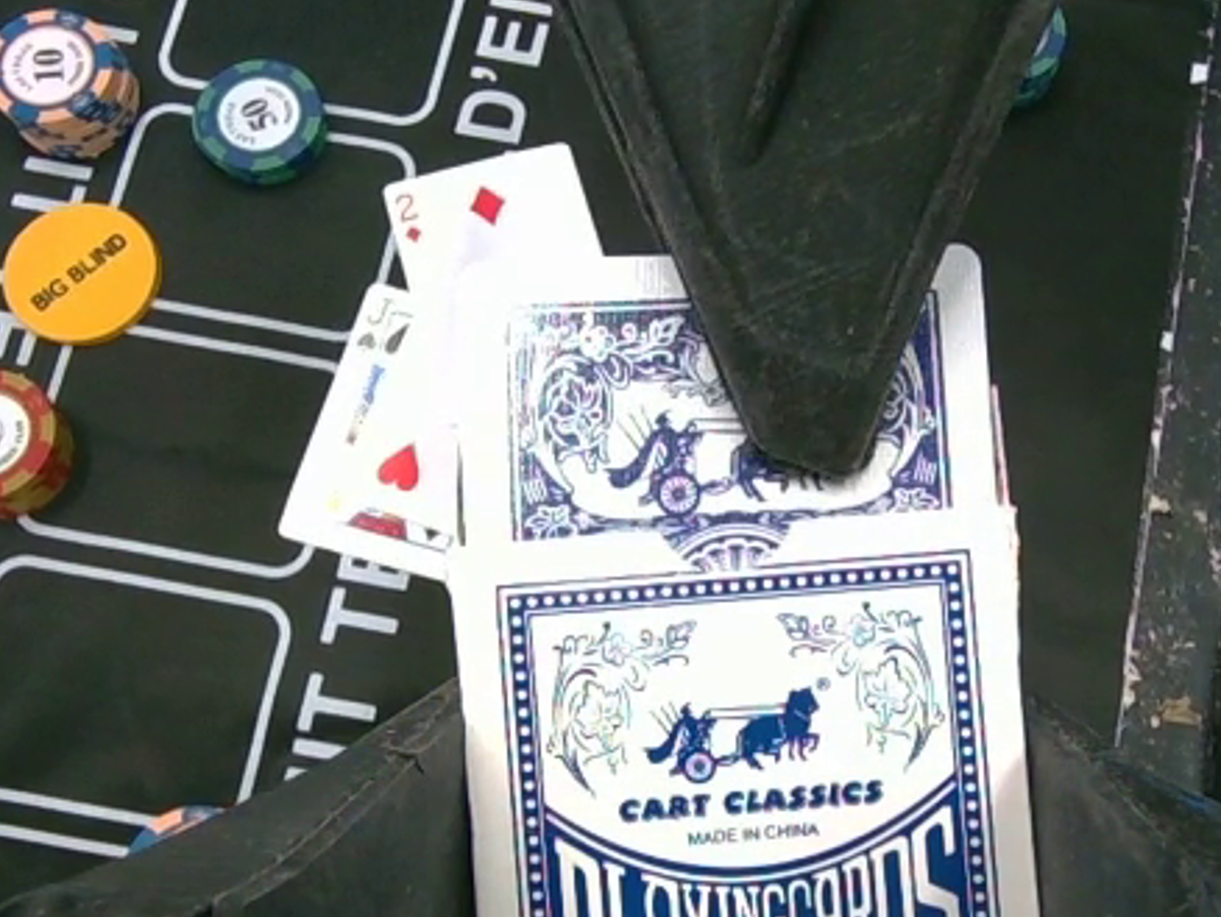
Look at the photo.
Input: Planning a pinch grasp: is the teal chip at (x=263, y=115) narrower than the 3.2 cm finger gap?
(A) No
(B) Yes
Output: A
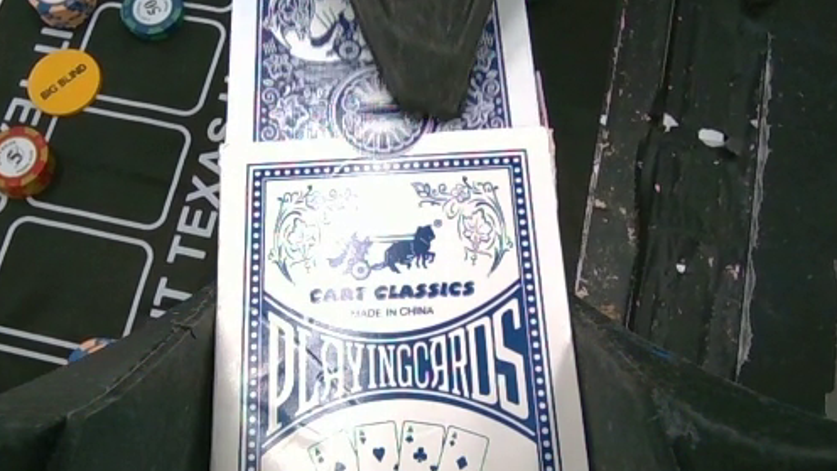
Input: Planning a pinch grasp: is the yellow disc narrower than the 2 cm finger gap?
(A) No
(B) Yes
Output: A
